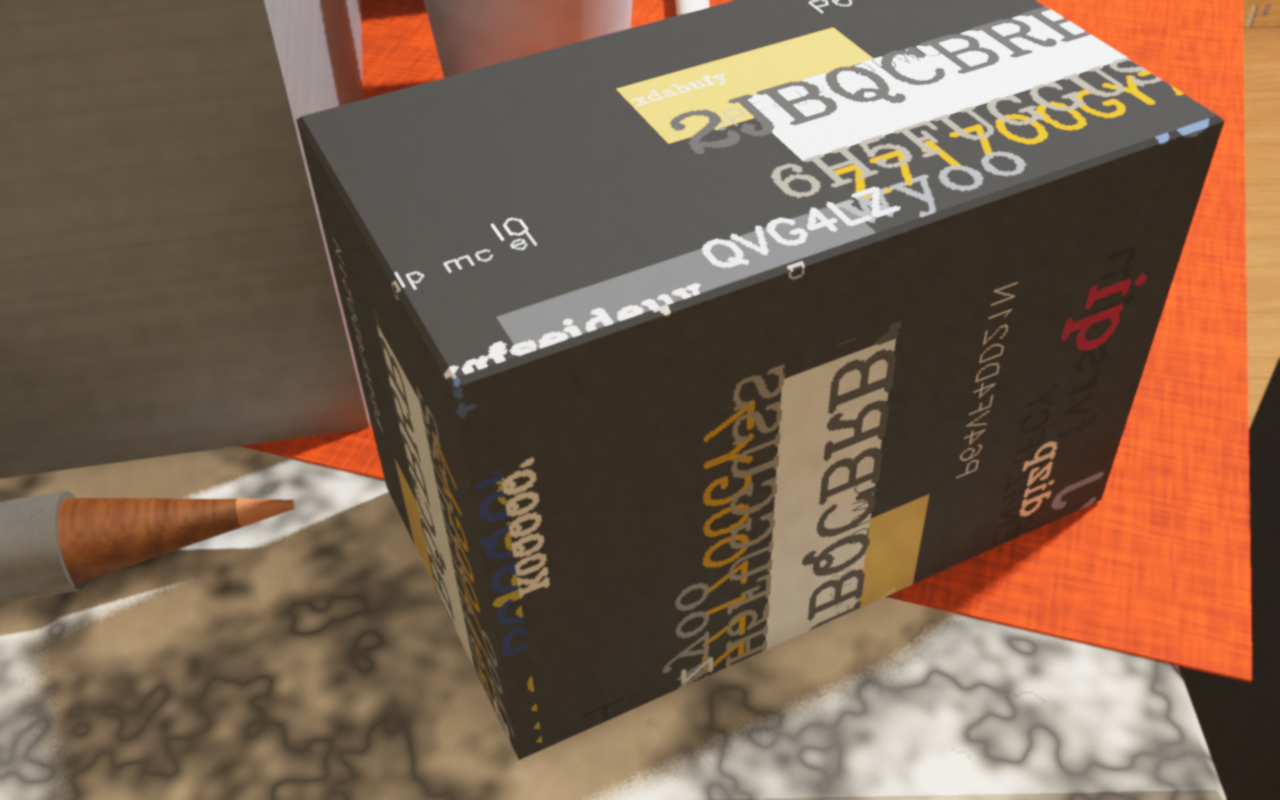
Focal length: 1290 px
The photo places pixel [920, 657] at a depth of 22.2 cm.
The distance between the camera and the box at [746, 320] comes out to 16.8 cm.
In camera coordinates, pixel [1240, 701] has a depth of 94.3 cm.
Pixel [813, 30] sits 20.9 cm from the camera.
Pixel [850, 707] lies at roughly 21.6 cm from the camera.
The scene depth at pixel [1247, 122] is 202.9 cm.
